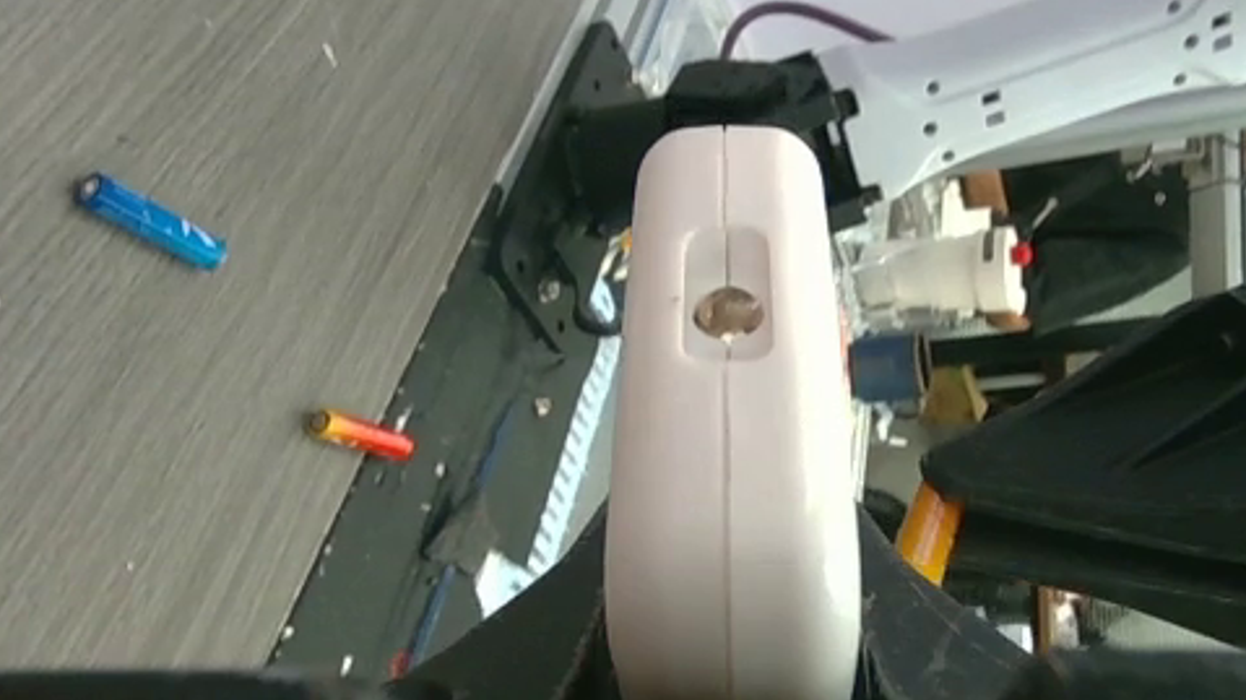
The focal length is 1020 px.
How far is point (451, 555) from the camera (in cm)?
40.0
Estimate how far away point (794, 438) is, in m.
0.066
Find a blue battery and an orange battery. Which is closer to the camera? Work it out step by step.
Blue battery: at (100, 193), depth: about 27.0 cm
Orange battery: at (331, 428), depth: about 34.0 cm
Comparison: 27.0 < 34.0
Closer: blue battery
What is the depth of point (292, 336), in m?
0.339
